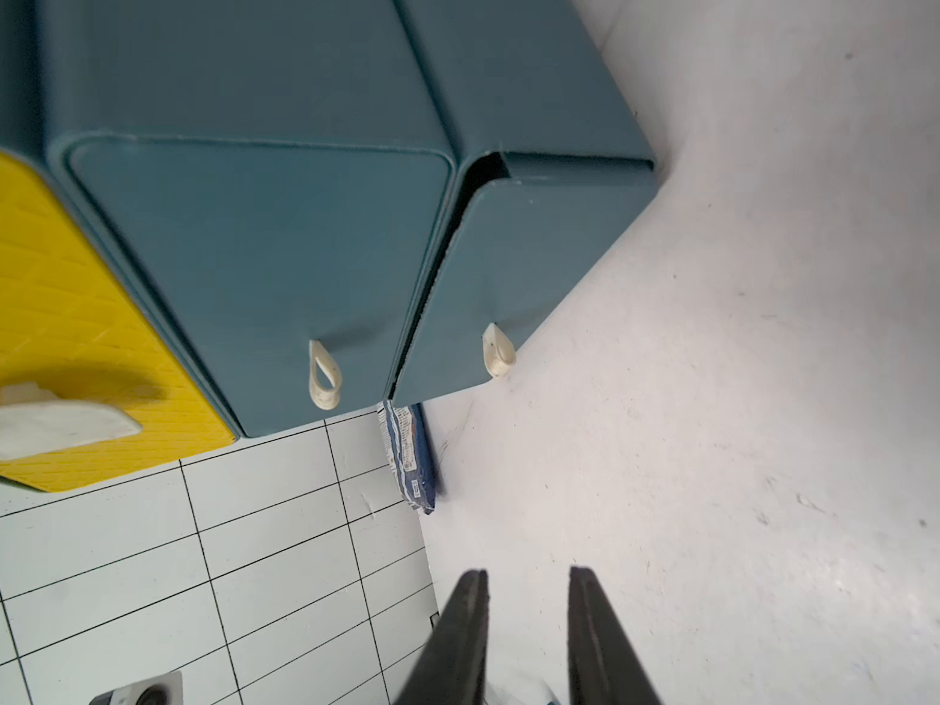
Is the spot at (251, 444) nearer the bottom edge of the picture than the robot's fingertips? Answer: No.
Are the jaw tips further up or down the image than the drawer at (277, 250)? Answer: The jaw tips are further down in the image.
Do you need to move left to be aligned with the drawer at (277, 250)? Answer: Yes
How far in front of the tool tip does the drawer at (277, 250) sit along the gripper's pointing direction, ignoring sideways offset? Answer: 0.041 meters along the approach axis.
